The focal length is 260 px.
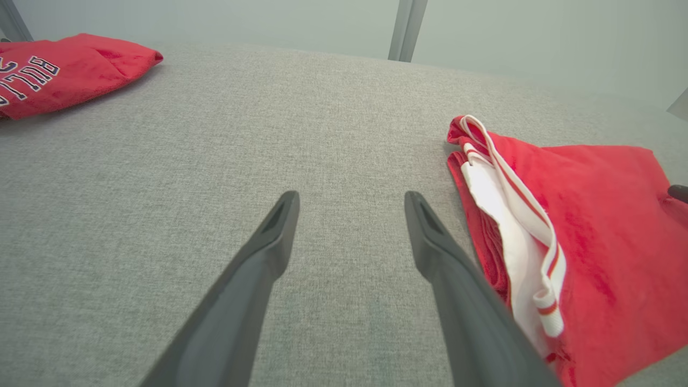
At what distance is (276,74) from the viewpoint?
0.314 m

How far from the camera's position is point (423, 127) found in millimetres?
262

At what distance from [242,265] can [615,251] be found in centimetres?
21.9

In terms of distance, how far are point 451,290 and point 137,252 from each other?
0.562 feet

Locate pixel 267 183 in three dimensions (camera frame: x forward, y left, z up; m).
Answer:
(0.193, 0.055, 0.001)

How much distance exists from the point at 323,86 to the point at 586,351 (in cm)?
30.5

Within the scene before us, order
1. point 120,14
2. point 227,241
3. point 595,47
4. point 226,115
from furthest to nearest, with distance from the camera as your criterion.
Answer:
1. point 595,47
2. point 120,14
3. point 226,115
4. point 227,241

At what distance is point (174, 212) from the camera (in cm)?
16.9

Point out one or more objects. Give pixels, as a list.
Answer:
- garment (564,242)

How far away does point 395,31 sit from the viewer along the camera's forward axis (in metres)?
0.693

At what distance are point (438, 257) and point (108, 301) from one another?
0.554ft

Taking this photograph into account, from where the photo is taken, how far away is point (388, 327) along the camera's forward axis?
14.3 cm

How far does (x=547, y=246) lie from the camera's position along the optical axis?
15.1cm

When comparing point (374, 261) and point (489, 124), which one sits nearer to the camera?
point (374, 261)

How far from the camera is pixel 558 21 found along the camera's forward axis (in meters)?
0.674

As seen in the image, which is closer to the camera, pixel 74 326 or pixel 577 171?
pixel 74 326

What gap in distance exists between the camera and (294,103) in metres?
0.268

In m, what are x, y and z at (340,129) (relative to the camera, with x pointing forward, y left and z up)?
(0.245, 0.002, 0.052)
